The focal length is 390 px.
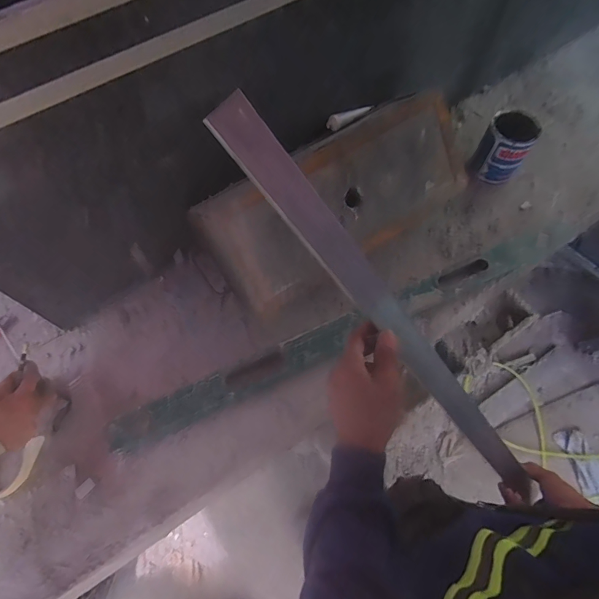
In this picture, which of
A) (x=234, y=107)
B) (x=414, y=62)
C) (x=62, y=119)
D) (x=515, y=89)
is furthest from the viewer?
(x=414, y=62)

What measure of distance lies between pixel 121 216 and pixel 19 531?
532mm

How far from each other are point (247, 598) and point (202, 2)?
1.45 meters

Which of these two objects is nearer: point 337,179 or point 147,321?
point 337,179

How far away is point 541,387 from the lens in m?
1.44

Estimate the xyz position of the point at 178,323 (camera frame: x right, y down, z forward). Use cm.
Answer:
(-24.1, 4.8, 78.3)

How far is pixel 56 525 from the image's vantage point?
63.8cm

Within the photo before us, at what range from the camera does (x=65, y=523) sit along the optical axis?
63.8 centimetres

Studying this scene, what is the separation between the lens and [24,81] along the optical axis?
1.395 feet

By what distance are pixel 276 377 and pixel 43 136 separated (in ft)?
1.61

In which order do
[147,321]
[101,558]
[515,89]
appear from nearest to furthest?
[101,558]
[147,321]
[515,89]

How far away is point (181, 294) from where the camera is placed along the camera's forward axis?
804 mm

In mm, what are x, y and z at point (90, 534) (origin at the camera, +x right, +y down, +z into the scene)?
(-333, 375, 628)

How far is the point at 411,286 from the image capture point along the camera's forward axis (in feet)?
2.61

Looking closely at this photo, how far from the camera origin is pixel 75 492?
25.53 inches

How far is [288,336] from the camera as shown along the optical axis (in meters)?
0.76

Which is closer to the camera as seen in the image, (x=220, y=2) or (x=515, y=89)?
(x=220, y=2)

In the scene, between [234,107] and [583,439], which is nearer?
[234,107]

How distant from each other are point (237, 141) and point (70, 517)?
25.85 inches

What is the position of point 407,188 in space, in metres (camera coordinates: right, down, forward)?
(0.205, -0.211, 0.746)

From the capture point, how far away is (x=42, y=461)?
67.4 cm

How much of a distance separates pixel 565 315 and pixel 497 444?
48.75 inches

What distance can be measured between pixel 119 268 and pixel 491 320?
1049 mm
